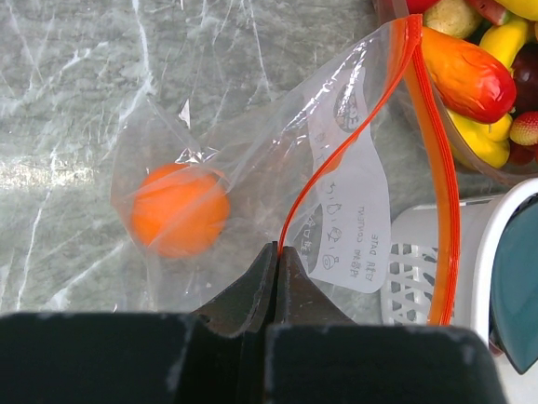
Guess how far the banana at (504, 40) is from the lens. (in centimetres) 35.0 cm
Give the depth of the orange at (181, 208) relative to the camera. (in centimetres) 29.1 cm
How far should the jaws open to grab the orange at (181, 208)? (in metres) 0.074 m
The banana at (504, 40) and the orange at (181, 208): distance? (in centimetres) 34.1 cm
